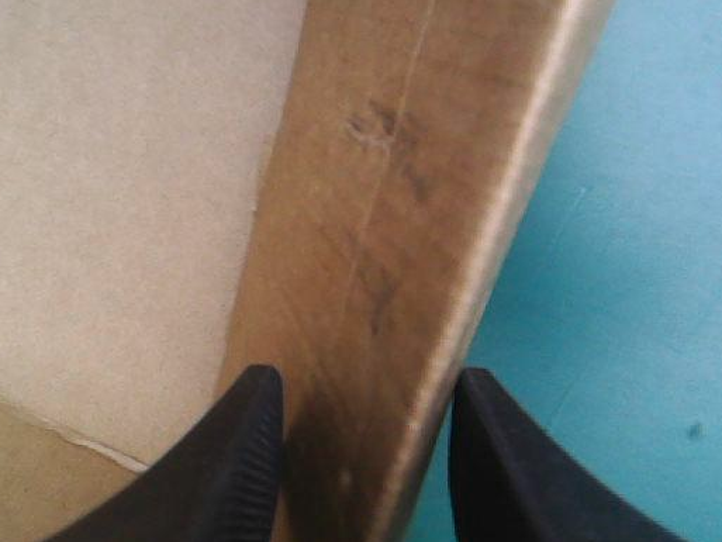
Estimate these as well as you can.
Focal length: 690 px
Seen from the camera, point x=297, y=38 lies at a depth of 17.9 cm.
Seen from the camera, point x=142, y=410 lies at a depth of 20.9 cm.
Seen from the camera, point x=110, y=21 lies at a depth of 18.7 cm.
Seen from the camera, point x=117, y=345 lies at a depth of 20.6 cm.
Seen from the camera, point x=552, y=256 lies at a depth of 18.2 cm.
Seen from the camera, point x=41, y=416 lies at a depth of 21.6 cm.
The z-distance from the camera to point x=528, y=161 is 9.0 cm.
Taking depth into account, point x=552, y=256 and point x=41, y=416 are 15.9 cm apart.
